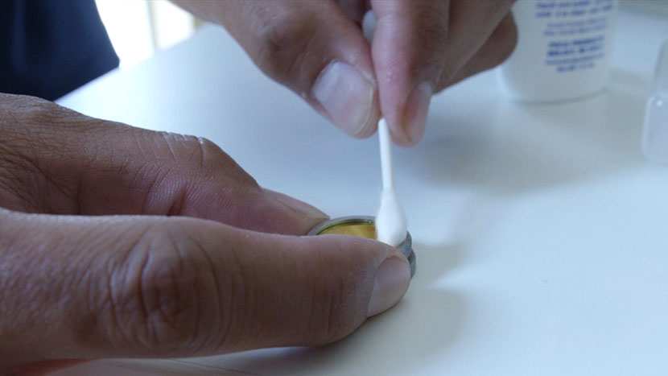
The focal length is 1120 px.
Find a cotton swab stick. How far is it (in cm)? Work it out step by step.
Position in the image: (389, 197)
Edge pixels: (382, 118), (393, 245)
Apparent size = sqrt((393 - 382)^2 + (245 - 118)^2) = 127 px
Actual size ≈ 2.7 cm
Distance = focal length * actual size / apparent size = 1120 * 2.7 / 127 = 23.8 cm
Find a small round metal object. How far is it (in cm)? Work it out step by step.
Position in the image: (363, 232)
Edge pixels: (318, 225), (414, 252)
Apparent size = sqrt((414 - 318)^2 + (252 - 225)^2) = 100 px
Actual size ≈ 2.1 cm
Distance = focal length * actual size / apparent size = 1120 * 2.1 / 100 = 23.5 cm
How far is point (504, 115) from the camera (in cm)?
30.3
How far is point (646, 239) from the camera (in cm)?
23.3
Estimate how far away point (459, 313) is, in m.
0.215
